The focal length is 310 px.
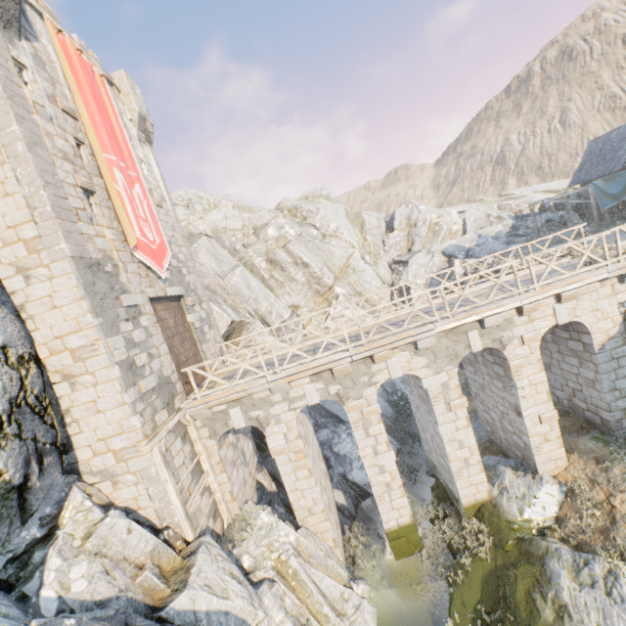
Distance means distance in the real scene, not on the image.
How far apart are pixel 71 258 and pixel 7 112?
12.3 feet

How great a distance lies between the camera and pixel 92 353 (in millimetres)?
8352

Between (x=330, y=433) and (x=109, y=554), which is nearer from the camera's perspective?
(x=109, y=554)

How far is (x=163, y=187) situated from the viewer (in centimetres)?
1605

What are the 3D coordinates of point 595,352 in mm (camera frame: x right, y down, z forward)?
(9981, 1401, 11070)

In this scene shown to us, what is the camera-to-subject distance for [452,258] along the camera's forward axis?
26.0 metres

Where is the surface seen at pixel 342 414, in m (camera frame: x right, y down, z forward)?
(1.76, 5.98, 18.50)

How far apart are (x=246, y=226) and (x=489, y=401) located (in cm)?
2272

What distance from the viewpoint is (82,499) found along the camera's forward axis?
25.5ft

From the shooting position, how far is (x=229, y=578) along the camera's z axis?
806 centimetres

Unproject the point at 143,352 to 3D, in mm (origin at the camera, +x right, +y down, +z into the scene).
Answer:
(-5333, 1245, 9836)

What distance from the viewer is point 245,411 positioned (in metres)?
11.2

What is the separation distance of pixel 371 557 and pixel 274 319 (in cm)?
1493

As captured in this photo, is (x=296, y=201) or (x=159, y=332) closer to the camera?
(x=159, y=332)

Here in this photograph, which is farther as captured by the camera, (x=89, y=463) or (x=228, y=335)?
(x=228, y=335)

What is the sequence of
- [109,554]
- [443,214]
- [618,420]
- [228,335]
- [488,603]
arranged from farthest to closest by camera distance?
[443,214]
[228,335]
[618,420]
[488,603]
[109,554]

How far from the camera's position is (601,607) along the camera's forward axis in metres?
7.47

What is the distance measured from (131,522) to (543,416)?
13278 mm

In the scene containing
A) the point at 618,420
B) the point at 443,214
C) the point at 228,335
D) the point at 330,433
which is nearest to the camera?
the point at 618,420

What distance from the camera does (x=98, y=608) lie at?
20.3ft

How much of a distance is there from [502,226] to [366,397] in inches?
1152

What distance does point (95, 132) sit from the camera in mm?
10945

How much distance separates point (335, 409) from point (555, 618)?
12.0 metres
